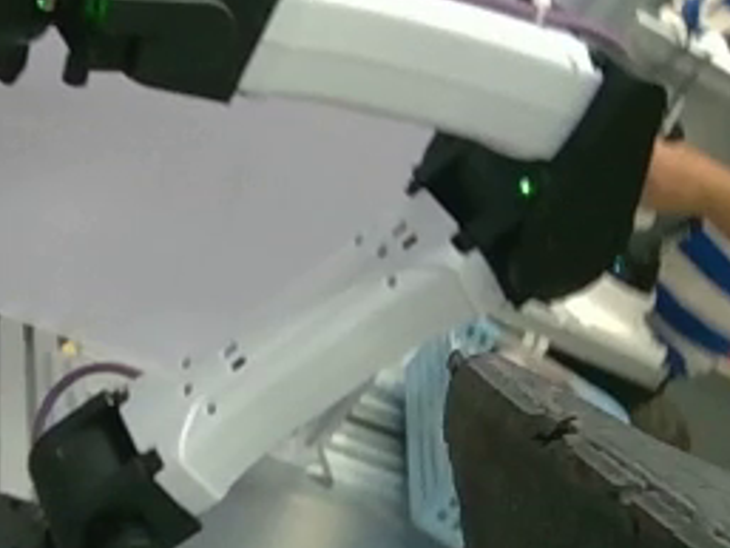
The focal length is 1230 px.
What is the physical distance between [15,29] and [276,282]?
0.561 meters

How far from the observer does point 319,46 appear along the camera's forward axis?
1.560 ft

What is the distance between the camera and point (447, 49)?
20.07 inches

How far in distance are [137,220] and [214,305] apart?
10.0cm

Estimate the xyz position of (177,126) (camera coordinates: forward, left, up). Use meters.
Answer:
(0.878, 0.136, 0.107)

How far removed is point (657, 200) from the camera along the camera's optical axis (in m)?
1.278

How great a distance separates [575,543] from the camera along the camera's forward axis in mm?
113

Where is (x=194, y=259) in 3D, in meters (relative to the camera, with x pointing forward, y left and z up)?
(0.940, 0.133, 0.011)

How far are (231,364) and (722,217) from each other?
78.6cm

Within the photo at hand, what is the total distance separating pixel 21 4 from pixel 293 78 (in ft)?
0.374

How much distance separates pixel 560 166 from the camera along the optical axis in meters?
0.561

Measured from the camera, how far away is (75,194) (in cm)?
88.4

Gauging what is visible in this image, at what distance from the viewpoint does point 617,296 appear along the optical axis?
1667 millimetres

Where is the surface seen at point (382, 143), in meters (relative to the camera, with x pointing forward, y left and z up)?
(0.930, -0.009, 0.097)

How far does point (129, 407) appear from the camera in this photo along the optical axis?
2.061 feet

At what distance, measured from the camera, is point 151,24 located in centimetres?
42.0

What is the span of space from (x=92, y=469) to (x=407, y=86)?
25.5 centimetres
